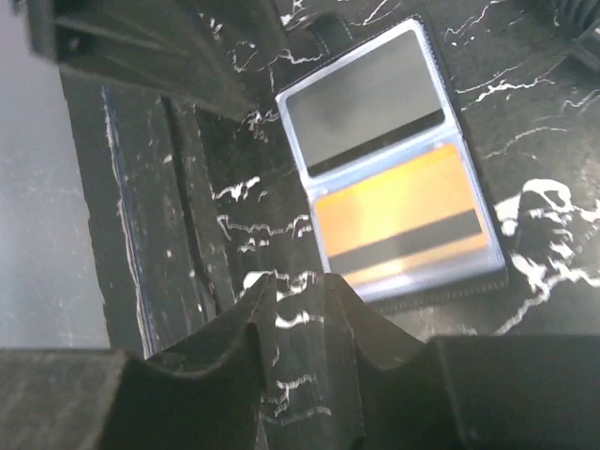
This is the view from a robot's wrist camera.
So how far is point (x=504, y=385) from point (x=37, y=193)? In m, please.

I get 0.497 meters.

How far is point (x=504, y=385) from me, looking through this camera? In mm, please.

Looks like 31 millimeters.

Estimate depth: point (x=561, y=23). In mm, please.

Looks like 190 millimeters.

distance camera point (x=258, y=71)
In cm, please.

Looks like 28.1 centimeters.

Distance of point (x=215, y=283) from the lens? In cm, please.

It's roughly 30.6 centimeters from the lens.

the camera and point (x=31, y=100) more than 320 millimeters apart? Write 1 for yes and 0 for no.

1

